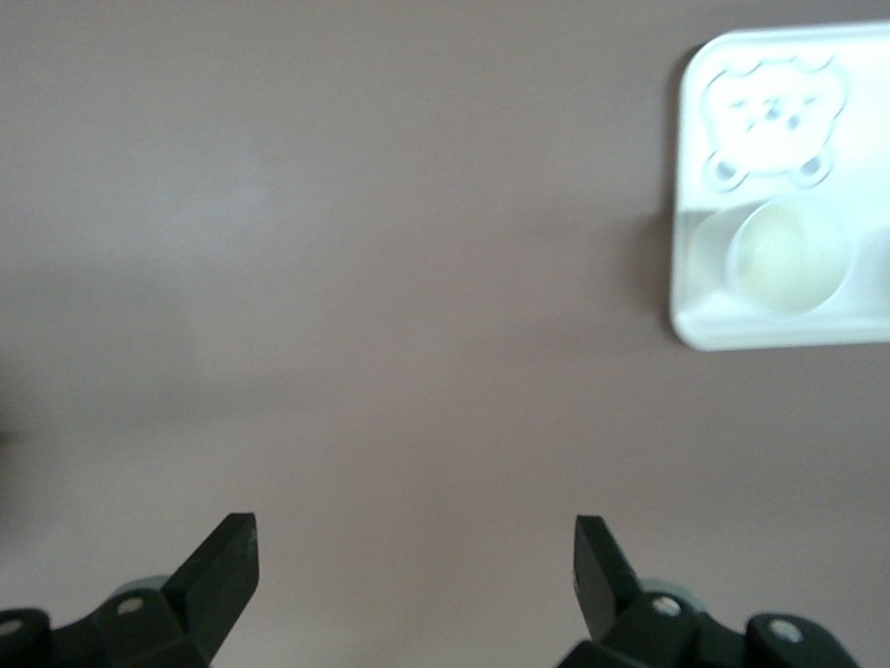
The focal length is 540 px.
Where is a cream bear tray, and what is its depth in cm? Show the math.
Location: (783, 107)
Edges: (780, 29), (780, 345)
Apparent size = 345 − 29 = 316 px
True size ≈ 22.4 cm
Distance = focal length × true size / apparent size = 540 × 22.4 / 316 = 38.3 cm
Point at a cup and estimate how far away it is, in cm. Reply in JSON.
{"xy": [780, 253], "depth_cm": 38.9}
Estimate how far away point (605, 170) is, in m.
0.39
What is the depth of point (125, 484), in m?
0.46
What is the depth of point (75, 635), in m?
0.10
